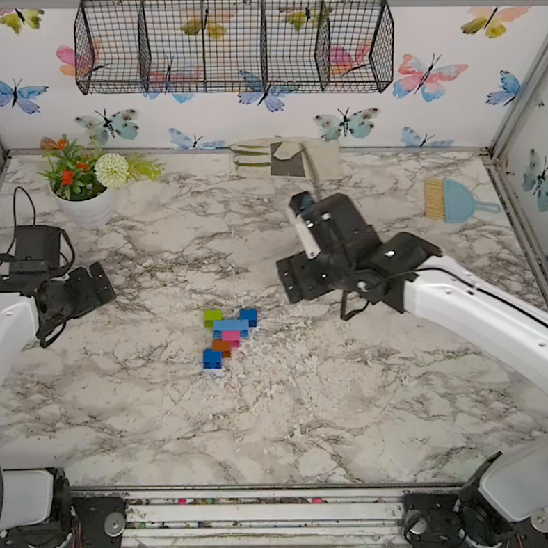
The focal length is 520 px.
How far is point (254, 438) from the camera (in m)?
0.836
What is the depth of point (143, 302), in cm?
99.0
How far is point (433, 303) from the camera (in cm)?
54.4
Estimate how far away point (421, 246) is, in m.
0.594
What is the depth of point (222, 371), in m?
0.905
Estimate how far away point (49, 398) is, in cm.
87.6
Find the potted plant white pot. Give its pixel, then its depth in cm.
(84, 180), 99.3 cm
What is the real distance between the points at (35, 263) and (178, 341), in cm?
34.2
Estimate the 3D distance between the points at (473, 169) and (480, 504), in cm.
76.2
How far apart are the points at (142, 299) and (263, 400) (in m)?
0.292
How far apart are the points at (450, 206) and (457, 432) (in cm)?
47.3
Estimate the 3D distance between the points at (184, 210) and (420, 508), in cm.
67.4
